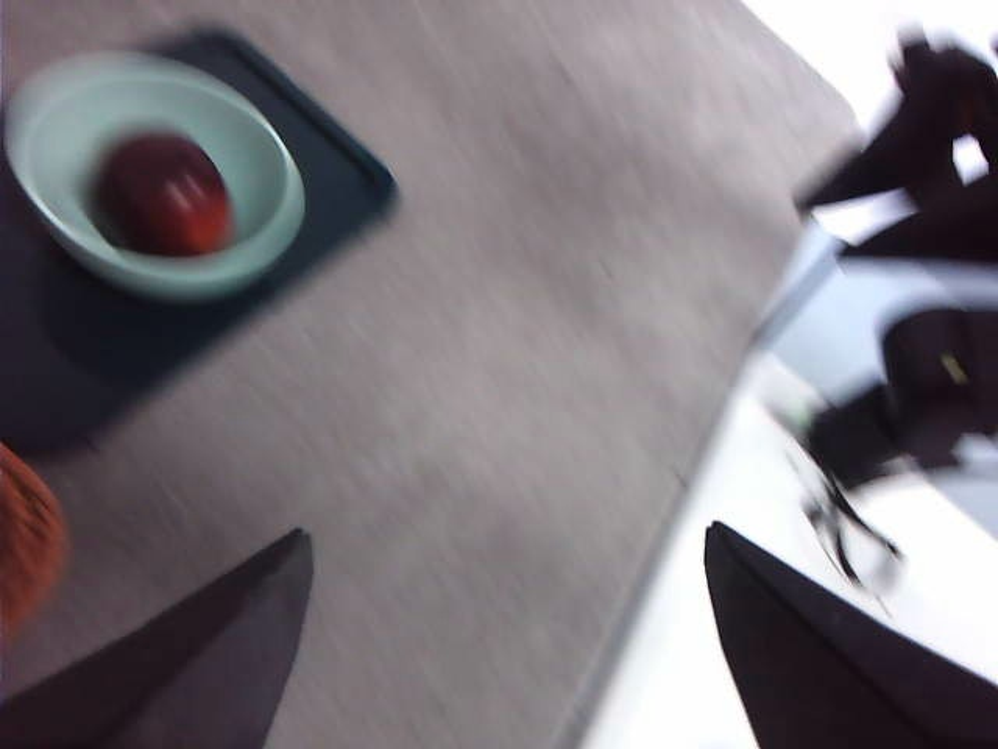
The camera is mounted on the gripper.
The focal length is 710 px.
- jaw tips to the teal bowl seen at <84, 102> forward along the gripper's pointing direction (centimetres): 27
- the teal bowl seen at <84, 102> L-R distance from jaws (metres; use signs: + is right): -0.21
